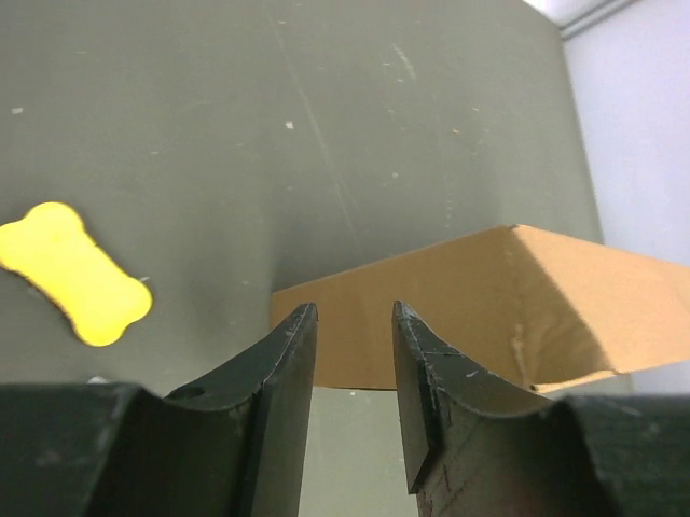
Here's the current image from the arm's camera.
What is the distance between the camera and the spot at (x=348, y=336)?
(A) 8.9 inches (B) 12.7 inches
(A)
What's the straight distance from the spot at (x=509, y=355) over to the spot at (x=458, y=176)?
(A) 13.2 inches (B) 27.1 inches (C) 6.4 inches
(A)
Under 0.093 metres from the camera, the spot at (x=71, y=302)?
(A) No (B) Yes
(A)
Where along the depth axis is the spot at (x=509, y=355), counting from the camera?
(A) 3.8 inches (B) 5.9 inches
(B)
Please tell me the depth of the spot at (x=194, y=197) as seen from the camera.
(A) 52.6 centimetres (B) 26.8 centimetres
(B)
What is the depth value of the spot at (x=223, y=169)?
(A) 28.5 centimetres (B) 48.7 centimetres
(A)
